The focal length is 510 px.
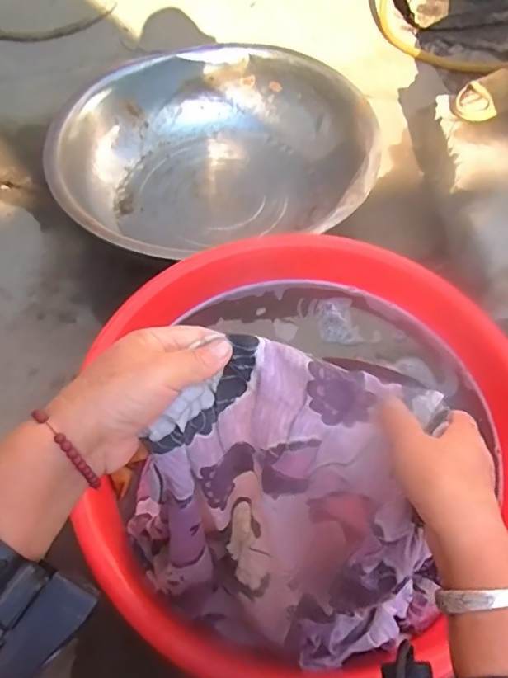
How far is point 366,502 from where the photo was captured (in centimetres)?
43.6

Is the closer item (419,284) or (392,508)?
(392,508)

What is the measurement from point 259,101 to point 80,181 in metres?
0.462

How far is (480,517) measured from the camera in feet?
1.034

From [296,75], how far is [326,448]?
3.175ft

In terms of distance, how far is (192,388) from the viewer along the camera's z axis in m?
0.353

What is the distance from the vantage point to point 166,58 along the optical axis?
1.129 metres

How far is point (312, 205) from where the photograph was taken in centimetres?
108.5

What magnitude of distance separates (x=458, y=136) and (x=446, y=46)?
1.631ft

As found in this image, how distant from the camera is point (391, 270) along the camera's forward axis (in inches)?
32.83

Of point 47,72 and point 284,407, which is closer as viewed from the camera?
point 284,407

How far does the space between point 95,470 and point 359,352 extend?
566mm

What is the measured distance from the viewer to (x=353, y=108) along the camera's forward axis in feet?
3.242

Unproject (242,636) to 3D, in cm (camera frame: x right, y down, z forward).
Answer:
(-1.4, 35.2, 60.1)

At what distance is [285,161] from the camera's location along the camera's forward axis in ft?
3.787

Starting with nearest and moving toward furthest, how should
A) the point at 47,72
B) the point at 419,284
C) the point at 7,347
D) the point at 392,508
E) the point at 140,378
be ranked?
the point at 140,378 → the point at 392,508 → the point at 419,284 → the point at 7,347 → the point at 47,72

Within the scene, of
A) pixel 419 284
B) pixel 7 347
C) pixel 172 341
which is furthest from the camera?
pixel 7 347

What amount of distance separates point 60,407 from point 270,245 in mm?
576

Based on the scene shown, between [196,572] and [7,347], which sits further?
[7,347]

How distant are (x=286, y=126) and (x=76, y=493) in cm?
106.5

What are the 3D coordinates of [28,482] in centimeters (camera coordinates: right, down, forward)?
(-12.6, 8.0, 28.3)

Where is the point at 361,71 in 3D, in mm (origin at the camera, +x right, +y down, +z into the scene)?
(281, -699, 1324)

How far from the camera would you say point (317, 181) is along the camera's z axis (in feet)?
3.637
